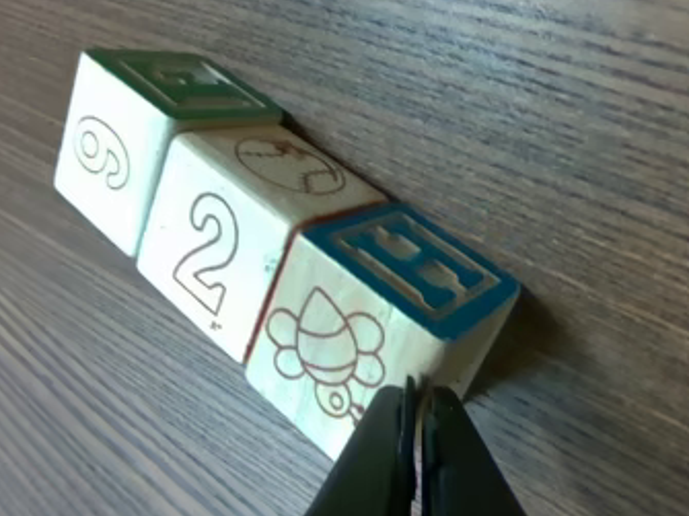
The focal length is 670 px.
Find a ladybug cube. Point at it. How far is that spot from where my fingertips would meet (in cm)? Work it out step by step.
Where the fingertips would meet: at (415, 417), depth ≈ 9.5 cm
Ladybug cube: at (389, 307), depth ≈ 9.5 cm
Forward = object depth − fingertip depth = 9.5 − 9.5 = 0.0 cm
Right of the fingertips ≈ -0.4 cm
Down from the fingertips ≈ -1.6 cm
Straight-line distance = √(forward² + right² + down²) = √(0.0² + (-0.4)² + (-1.6)²) = 1.6 cm
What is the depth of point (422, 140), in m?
0.124
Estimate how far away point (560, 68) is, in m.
0.109
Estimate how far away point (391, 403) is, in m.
0.085
